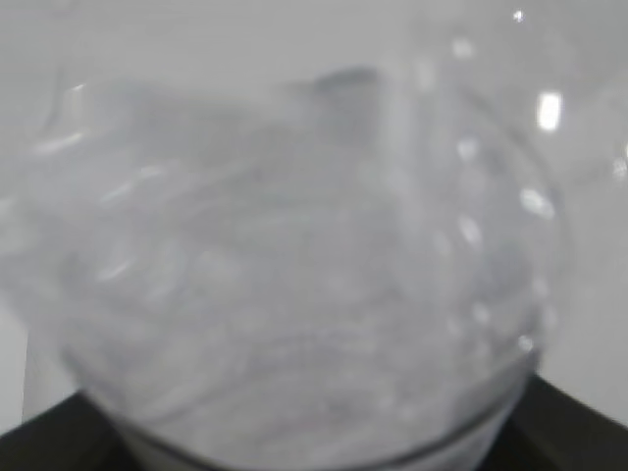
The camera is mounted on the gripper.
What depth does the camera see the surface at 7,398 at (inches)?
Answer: Around 14.6 in.
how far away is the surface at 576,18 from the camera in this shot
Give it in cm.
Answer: The depth is 32.3 cm.
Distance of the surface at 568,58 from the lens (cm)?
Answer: 32.2 cm from the camera.
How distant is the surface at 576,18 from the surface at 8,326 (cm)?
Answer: About 47.9 cm apart.
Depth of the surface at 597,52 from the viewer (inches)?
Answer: The camera is 12.5 in from the surface at 597,52.
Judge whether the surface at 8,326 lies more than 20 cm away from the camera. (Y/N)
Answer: Y
